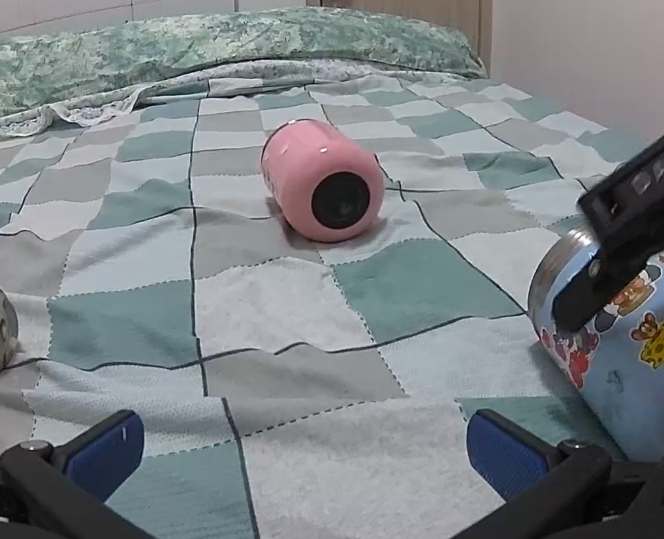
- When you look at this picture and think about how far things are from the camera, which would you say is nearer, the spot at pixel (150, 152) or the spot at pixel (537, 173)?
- the spot at pixel (537, 173)
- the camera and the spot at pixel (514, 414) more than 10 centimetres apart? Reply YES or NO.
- YES
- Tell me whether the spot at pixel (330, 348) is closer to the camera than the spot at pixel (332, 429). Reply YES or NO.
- NO
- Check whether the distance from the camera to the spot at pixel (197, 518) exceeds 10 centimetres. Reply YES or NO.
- YES
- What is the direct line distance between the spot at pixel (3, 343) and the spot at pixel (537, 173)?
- approximately 51.6 centimetres
